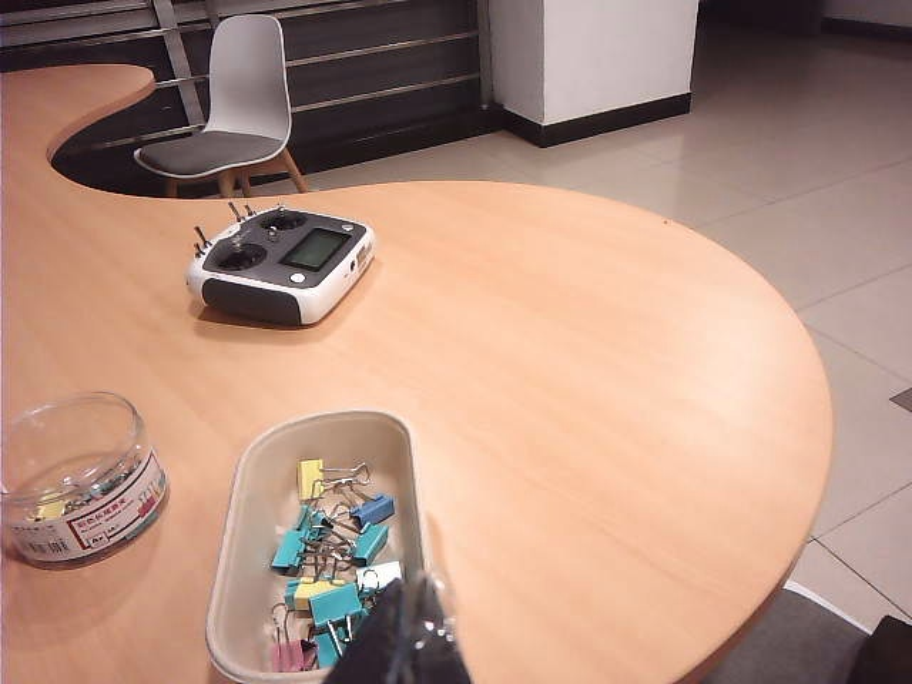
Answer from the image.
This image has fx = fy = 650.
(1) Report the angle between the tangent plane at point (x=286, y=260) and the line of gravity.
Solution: 80 degrees
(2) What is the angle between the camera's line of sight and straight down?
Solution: 56 degrees
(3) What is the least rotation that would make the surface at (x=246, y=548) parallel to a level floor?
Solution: 74 degrees
